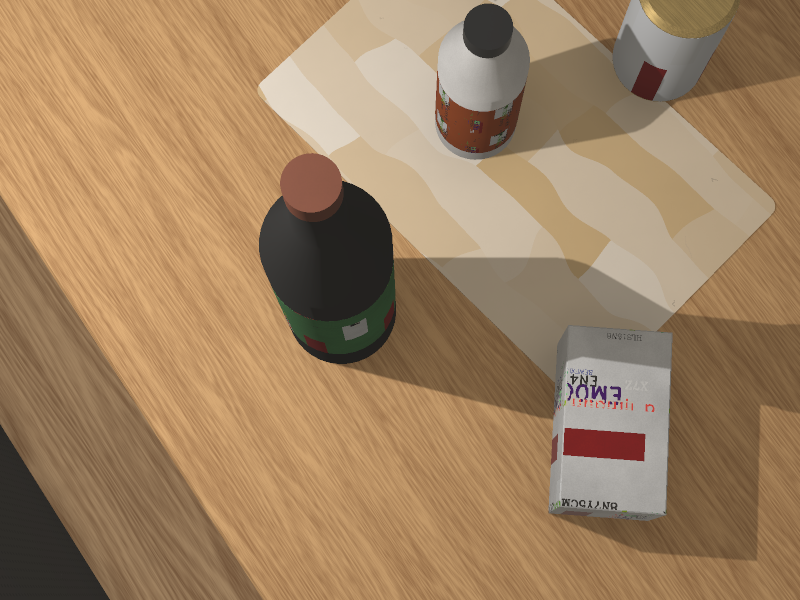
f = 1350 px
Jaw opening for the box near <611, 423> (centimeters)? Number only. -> 7.7
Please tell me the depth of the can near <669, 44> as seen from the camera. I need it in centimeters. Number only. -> 87.8
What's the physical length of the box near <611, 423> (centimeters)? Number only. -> 12.0
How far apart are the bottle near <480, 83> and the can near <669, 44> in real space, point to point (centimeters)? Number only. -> 13.2
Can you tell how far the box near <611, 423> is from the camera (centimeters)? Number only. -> 86.0
